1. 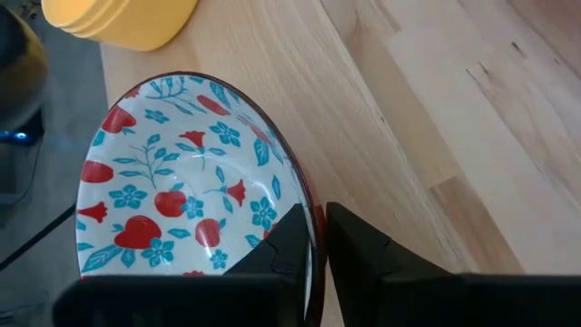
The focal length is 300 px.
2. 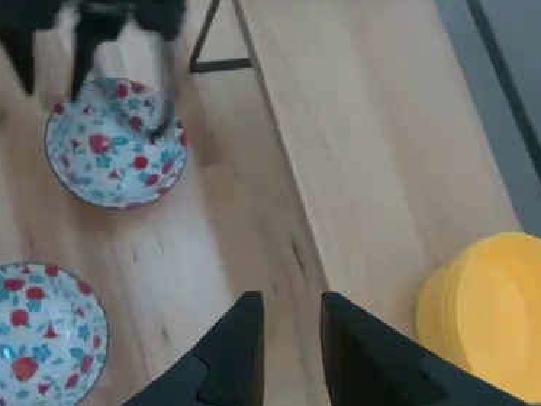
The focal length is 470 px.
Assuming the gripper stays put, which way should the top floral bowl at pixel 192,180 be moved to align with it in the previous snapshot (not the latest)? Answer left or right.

right

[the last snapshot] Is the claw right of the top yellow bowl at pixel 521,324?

nope

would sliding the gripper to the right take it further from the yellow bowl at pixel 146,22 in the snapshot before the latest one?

yep

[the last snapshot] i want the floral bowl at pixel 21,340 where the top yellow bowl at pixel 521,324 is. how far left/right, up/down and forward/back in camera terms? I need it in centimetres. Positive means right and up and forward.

+39.0, +2.2, -4.1

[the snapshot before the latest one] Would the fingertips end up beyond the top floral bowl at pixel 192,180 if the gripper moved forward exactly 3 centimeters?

nope

